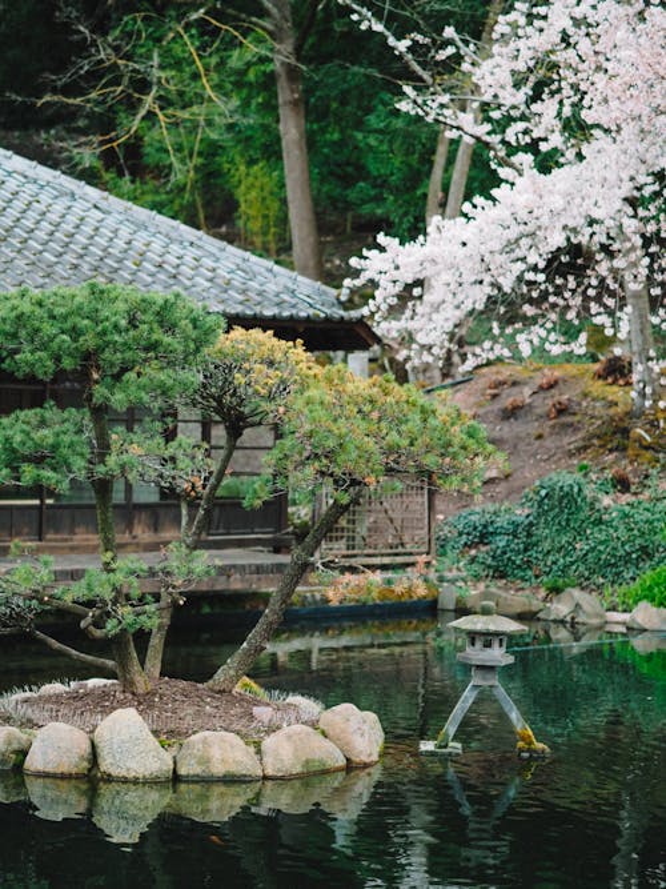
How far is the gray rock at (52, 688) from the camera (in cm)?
1115.6
